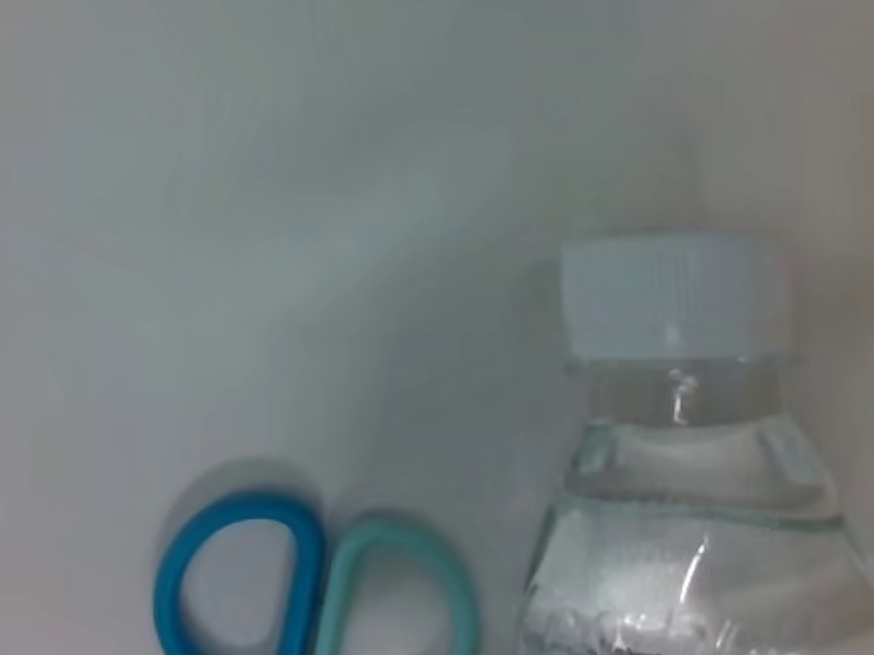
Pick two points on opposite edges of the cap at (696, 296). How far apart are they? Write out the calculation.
Real size: about 3.7 cm
Endpoints: (563, 299), (787, 294)
Size in the image = sqrt((787 - 563)^2 + (299 - 294)^2) = 224 px
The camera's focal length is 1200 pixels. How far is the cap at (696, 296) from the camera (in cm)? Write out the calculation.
Distance from the camera = focal length * real size / size in the image = 1200 * 3.7 / 224 = 19.8 cm
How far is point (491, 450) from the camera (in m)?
0.203
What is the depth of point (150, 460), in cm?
20.5
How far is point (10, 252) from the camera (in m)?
0.207
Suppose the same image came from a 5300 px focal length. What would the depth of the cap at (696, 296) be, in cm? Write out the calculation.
Distance from the camera = focal length * real size / size in the image = 5300 * 3.7 / 224 = 87.5 cm
